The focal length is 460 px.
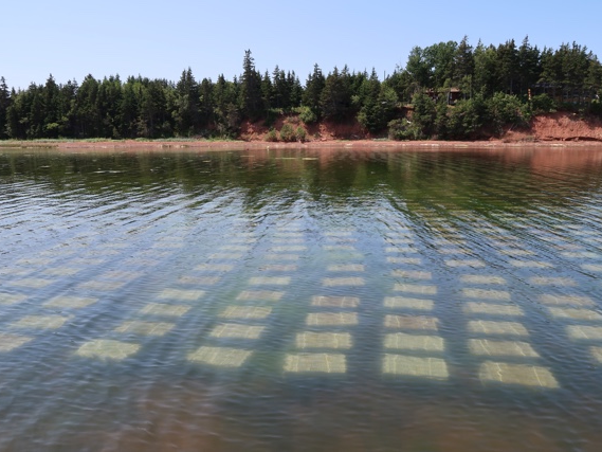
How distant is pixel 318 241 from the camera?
21925 mm

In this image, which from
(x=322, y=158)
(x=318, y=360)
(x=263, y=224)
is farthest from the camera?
(x=322, y=158)

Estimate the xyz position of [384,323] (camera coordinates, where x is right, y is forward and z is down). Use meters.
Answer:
(2.35, 12.95, 2.74)

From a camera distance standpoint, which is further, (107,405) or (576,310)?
(576,310)

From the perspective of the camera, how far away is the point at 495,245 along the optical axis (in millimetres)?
20859

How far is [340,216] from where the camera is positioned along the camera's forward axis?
27.7 meters

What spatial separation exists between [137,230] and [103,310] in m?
10.8

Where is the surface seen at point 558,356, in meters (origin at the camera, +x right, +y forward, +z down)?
(6.21, 11.13, 3.15)

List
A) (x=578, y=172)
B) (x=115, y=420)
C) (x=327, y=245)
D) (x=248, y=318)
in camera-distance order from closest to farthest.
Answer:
1. (x=115, y=420)
2. (x=248, y=318)
3. (x=327, y=245)
4. (x=578, y=172)

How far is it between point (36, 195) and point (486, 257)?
33.4 m

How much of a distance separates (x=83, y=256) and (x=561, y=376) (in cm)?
1776

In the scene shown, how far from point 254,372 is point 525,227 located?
747 inches

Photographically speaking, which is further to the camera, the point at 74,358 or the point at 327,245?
the point at 327,245

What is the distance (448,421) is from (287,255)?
37.9ft

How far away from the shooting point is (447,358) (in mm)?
11059

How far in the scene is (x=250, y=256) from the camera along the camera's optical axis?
19.5 m

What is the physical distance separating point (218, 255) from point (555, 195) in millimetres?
26667

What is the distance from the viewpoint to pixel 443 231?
23.3m

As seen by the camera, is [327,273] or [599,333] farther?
[327,273]

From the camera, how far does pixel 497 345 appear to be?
11.7 meters

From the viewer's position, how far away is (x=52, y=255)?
19.7m

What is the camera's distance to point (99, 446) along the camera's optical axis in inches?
323

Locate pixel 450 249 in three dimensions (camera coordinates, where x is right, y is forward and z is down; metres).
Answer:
(6.55, 20.21, 1.02)
